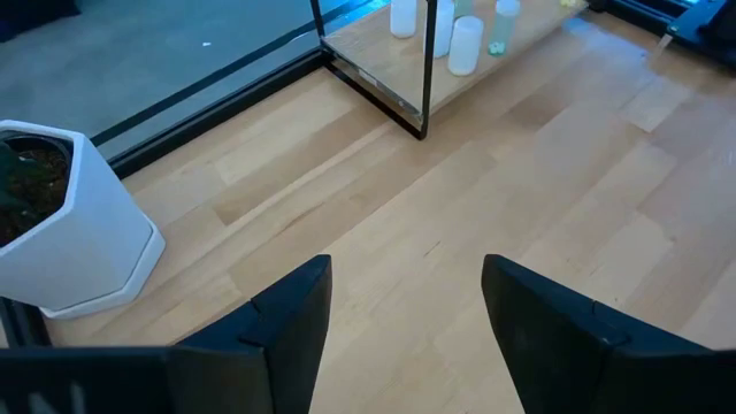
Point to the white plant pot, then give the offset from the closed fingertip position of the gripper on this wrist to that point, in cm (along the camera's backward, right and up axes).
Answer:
(69,219), offset (-16.3, -23.3, 1.2)

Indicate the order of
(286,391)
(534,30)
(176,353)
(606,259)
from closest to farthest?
(176,353), (286,391), (606,259), (534,30)

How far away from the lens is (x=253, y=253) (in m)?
0.40

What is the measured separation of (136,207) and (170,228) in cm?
5.5

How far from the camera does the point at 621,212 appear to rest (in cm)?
40.3

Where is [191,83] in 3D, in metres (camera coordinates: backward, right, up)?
(-1.846, -0.899, 0.633)

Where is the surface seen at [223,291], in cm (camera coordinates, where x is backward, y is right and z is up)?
(-37.5, -14.9, -8.2)

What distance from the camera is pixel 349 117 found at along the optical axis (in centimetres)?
49.2

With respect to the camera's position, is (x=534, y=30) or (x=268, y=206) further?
(x=534, y=30)

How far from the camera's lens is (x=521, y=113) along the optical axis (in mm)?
484

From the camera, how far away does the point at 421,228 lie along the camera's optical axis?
40.3cm

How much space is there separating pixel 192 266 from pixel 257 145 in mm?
170

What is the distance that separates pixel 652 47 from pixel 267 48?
1.83m

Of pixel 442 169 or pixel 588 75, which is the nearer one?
pixel 442 169

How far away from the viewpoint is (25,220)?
0.918ft

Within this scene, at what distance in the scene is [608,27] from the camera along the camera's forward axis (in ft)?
1.87

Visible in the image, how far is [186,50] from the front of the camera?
1990 mm

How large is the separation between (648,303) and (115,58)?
8.175ft
